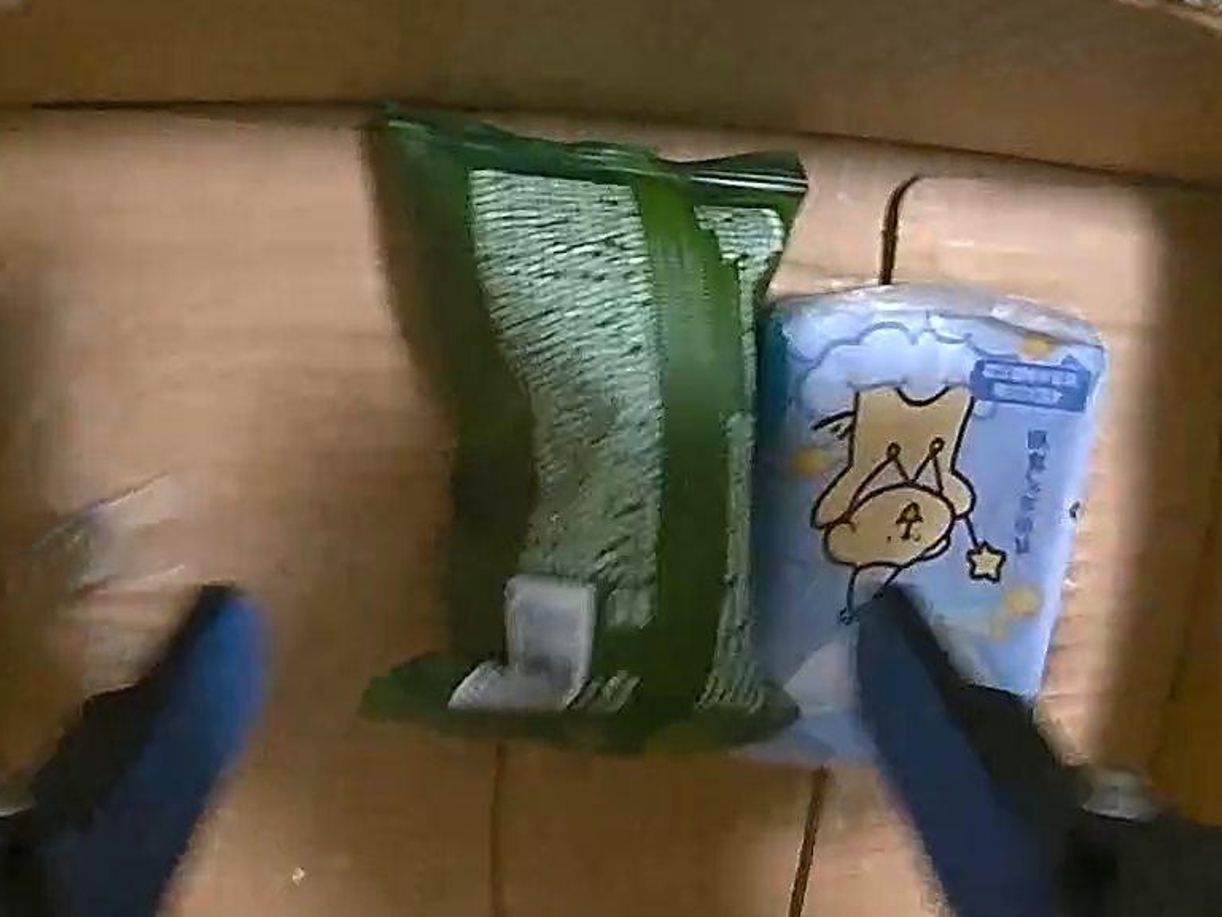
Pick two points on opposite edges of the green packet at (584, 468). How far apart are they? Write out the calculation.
Real size ≈ 10.5 cm
Endpoints: (578, 748), (593, 141)
Size in pixels = √((593 - 578)² + (748 - 141)²) = 607 px
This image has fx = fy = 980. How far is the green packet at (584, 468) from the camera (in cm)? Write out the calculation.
Distance = focal length × real size / size in pixels = 980 × 10.5 / 607 = 17.0 cm
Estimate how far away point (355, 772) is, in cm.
19.2
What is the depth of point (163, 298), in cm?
17.5
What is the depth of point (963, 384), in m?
0.169
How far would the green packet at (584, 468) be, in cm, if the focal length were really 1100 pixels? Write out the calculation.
Distance = focal length × real size / size in pixels = 1100 × 10.5 / 607 = 19.0 cm
